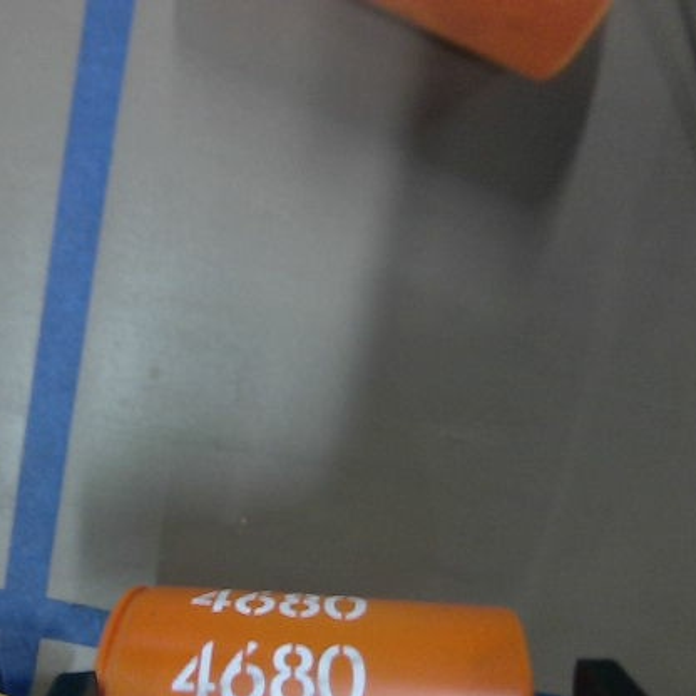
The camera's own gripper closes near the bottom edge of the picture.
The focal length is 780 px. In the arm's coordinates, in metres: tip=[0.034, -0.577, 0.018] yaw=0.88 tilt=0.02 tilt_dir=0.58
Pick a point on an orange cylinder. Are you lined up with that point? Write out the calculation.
Orange cylinder: at (245, 695)
Going straight down, the gripper lands at: (330, 682)
Offset right in the picture: about -0.017 m
Offset up in the picture: about 0.008 m
Picture right, in the arm's axes = (cos(yaw), sin(yaw)) = (cos(0.88), sin(0.88)) = (0.637, 0.771)
Picture up, in the arm's axes = (-sin(yaw), cos(yaw)) = (-0.771, 0.637)
Move = offset right * picture right + offset up * picture up = -0.017 * (0.637, 0.771) + 0.008 * (-0.771, 0.637) = (-0.017, -0.008) m
Target = tip + move = (0.034, -0.577) + (-0.017, -0.008) = (0.017, -0.585) m
Length of the move = sqrt((-0.017)^2 + (-0.008)^2) = 0.019 m
Lined up (within 0.02 m)? 0.019 < 0.02, so yes
